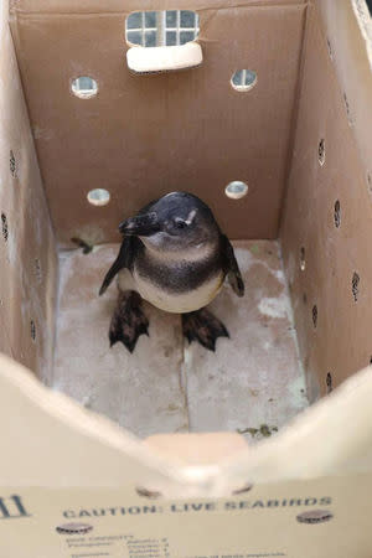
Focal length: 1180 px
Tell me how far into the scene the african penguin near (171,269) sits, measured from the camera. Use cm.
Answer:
Around 168.0 cm.
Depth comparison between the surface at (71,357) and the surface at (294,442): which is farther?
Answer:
Looks like the surface at (71,357).
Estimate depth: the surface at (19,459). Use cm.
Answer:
Its depth is about 117.5 cm.
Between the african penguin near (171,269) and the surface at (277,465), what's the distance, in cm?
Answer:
That's roughly 59.4 cm.
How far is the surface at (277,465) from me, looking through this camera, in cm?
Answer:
That's 112.8 cm.
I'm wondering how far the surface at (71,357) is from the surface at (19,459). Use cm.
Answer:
Estimated: 62.7 cm.
